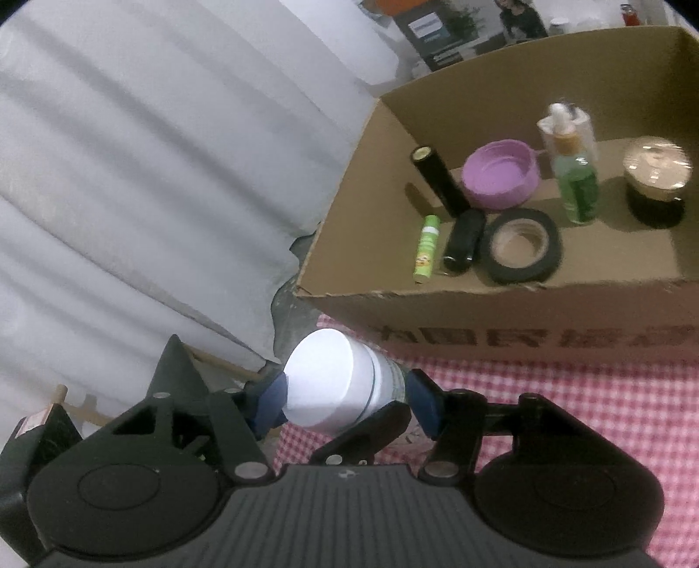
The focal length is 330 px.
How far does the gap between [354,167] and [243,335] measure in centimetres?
94.2

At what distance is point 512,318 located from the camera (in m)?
0.14

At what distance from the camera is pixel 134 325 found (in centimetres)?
82.6

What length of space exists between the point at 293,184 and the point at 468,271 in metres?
1.07

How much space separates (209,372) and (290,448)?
24.30 inches

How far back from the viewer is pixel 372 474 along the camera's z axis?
5.7cm

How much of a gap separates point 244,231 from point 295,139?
41.0 cm

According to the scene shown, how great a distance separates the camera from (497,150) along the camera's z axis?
26.3cm

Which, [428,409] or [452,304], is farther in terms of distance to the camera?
[452,304]

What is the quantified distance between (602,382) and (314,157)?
125.5 cm

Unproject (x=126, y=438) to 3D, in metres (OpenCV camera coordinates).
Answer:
(-0.051, 0.032, 0.057)

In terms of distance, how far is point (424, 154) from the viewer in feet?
0.76

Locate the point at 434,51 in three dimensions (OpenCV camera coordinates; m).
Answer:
(0.262, -0.761, 0.766)

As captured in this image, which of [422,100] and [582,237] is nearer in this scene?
[582,237]

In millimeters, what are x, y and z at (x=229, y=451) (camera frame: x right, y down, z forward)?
(-26, 33, 63)

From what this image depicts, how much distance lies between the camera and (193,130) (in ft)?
2.94

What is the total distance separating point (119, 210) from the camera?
0.78 m

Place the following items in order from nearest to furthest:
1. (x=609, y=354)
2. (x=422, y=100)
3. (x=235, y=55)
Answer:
(x=609, y=354), (x=422, y=100), (x=235, y=55)

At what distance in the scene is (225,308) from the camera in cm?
104.4

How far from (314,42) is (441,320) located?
1244 mm

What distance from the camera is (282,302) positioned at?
1.24 metres

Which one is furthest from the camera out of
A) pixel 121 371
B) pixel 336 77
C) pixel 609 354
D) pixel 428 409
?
pixel 336 77

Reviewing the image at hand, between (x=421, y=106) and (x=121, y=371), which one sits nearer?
(x=421, y=106)
